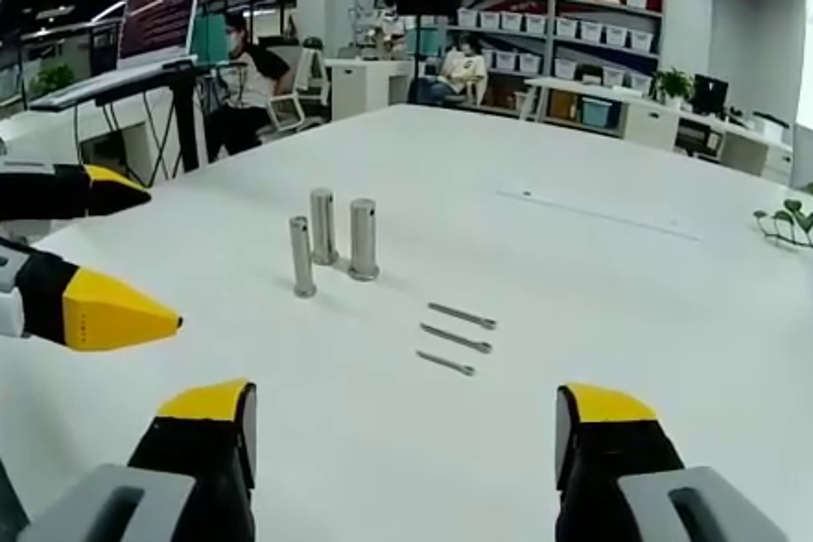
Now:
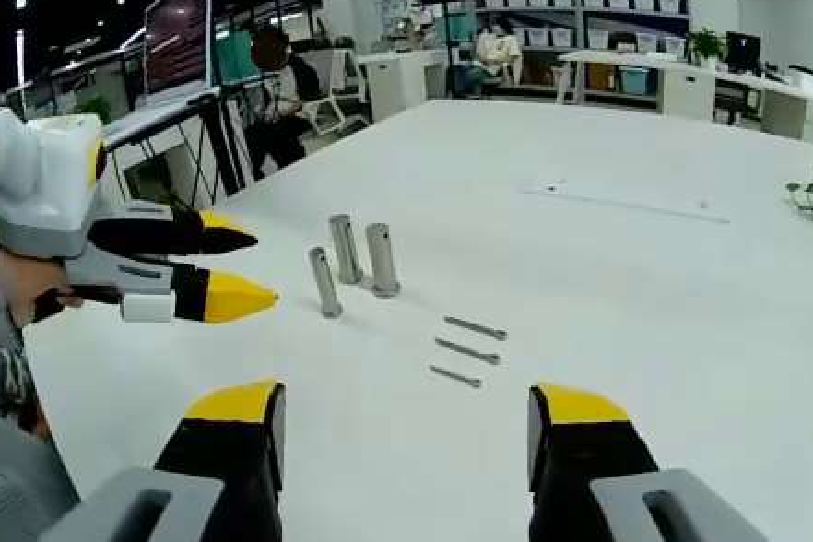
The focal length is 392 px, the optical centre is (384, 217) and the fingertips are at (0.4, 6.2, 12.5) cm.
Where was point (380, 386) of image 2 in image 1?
[362, 370]
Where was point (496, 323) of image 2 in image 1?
[484, 312]
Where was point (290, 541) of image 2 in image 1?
[261, 538]
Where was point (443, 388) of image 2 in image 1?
[430, 374]
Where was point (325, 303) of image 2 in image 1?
[299, 281]
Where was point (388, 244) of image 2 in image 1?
[372, 222]
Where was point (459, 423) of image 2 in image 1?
[447, 411]
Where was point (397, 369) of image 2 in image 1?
[379, 353]
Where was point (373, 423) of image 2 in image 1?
[356, 409]
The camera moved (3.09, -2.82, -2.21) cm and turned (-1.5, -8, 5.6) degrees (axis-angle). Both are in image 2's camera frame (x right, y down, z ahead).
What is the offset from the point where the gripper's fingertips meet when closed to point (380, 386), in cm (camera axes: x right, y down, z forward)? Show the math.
Same point in image 1: (362, 370)
Lens distortion: small
Without the rotation = (362, 370) rotated by (1.5, 8, -5.6) degrees = (431, 358)
Shift in x = 431 - 380 = 51 px
Pixels from centre = 431 - 384 = 47 px
Depth = (focal length * move right - pixels from centre * move ahead) / shift = (392 * 3.09 - 47 * (-2.21)) / 51 = (1211.28 - (-103.87)) / 51 = 1315.15 / 51 = 25.8 cm
Right of the camera ≈ -0.3 cm
Down from the camera ≈ 11.9 cm
Offset = (right, down, depth) - fingertips = (-0.3, 11.9, 25.8) - (0.4, 6.2, 12.5) = (-0.7, 5.7, 13.3) cm
Between the fingers? no
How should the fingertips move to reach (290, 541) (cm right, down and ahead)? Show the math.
Same point in image 1: (261, 538)
Lens distortion: too large to triangulate
Depth by eye ≈ 15.1 cm
Right of the camera ≈ -5.0 cm
Down from the camera ≈ 17.4 cm
Offset = (right, down, depth) - fingertips = (-5.0, 17.4, 15.1) - (0.4, 6.2, 12.5) = (-5.4, 11.2, 2.6) cm
Between the fingers? no
